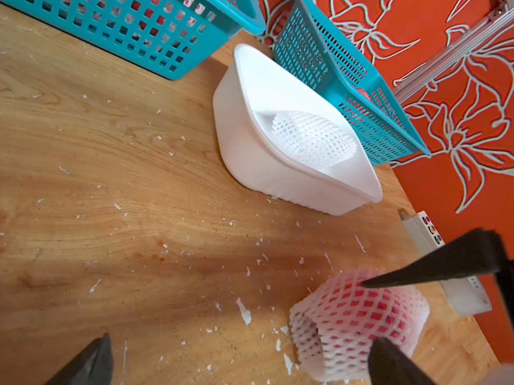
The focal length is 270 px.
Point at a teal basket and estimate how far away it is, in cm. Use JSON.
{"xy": [315, 53], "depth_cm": 42.4}
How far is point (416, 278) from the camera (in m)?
0.155
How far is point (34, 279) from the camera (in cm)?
14.1
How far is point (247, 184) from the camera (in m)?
0.284
